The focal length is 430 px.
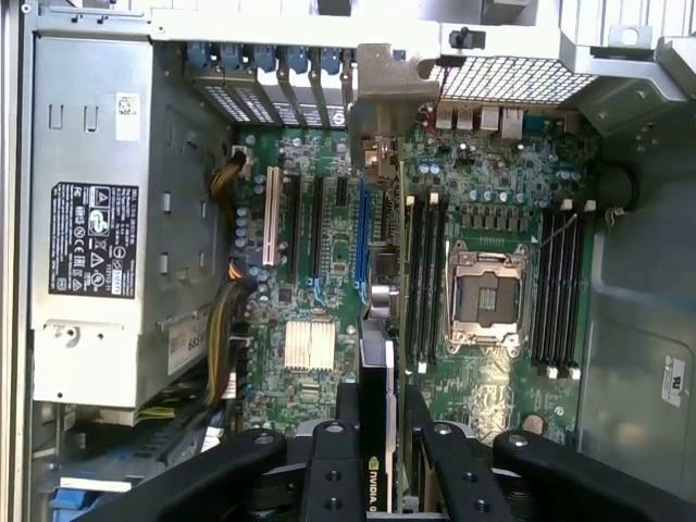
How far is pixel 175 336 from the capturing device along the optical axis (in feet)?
0.976

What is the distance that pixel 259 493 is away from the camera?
101 millimetres

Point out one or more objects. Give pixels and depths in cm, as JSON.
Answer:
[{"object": "square metal processor socket", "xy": [484, 297], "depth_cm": 38.4}, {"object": "silver box power supply", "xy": [92, 218], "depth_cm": 24.3}, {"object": "gpu", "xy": [375, 371], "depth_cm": 14.3}, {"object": "motherboard", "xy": [327, 240], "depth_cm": 38.5}]

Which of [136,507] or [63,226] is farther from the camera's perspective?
[63,226]

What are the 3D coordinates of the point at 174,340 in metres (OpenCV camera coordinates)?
(-0.120, 0.052, 0.296)

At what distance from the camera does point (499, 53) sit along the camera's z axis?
9.01 inches

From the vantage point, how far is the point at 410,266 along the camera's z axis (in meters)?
0.378

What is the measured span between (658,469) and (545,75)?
27.1 cm

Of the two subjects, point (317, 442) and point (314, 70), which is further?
point (314, 70)

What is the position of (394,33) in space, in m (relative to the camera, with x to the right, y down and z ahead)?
(0.024, -0.124, 0.228)

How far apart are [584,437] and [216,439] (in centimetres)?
31.9

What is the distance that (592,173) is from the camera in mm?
378

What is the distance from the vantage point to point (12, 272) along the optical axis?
24.5 cm

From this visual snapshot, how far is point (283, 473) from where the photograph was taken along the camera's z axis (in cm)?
10.2

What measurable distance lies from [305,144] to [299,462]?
1.043ft

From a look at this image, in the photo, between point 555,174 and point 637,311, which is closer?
point 637,311

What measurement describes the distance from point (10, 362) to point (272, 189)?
21.8cm

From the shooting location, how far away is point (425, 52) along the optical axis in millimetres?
228
